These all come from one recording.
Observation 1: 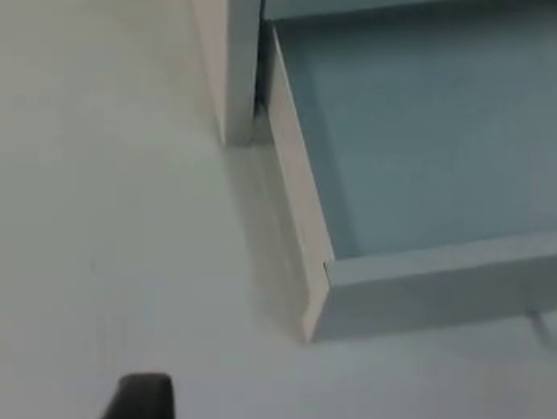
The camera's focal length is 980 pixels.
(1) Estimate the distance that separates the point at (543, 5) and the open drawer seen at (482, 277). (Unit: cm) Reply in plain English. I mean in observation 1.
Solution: Measured in 3D, the distance from the point at (543, 5) to the open drawer seen at (482, 277) is 20.9 cm.
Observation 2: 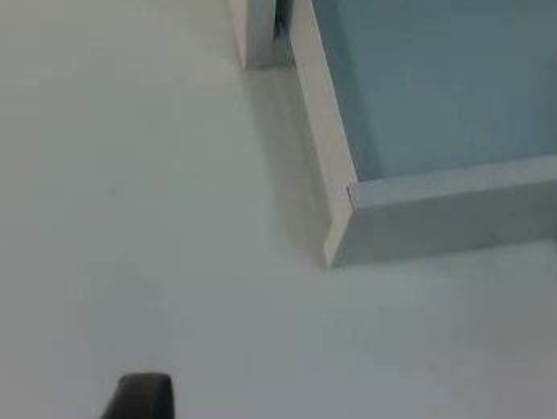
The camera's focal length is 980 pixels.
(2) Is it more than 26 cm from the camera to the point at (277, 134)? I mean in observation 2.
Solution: Yep
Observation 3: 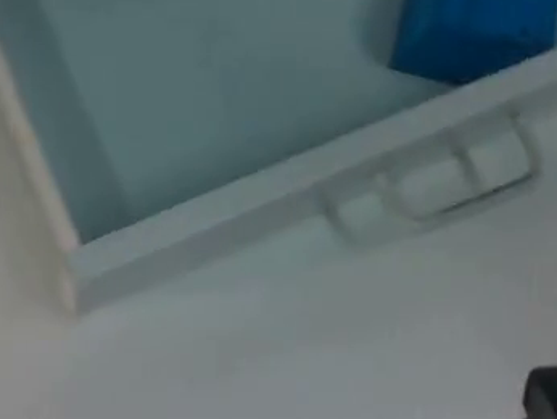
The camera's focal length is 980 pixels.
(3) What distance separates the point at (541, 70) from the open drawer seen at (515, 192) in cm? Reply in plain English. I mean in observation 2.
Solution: The straight-line distance between the point at (541, 70) and the open drawer seen at (515, 192) is 11.6 cm.
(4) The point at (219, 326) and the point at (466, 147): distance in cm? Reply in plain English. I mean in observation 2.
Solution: Between the point at (219, 326) and the point at (466, 147), the distance is 15.2 cm.
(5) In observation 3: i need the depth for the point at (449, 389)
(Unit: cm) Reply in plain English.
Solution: The image puts the point at (449, 389) at a depth of 39.8 cm.
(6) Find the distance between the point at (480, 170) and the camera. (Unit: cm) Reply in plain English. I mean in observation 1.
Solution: The image puts the point at (480, 170) at a depth of 52.5 cm.
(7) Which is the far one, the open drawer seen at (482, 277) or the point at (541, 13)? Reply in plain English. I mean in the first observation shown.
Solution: Of the open drawer seen at (482, 277) and the point at (541, 13), the one sitting further away is the point at (541, 13).
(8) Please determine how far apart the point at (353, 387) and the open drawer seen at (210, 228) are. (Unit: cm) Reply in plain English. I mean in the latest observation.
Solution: The estimated distance from the open drawer seen at (210, 228) to the point at (353, 387) is 10.2 cm.
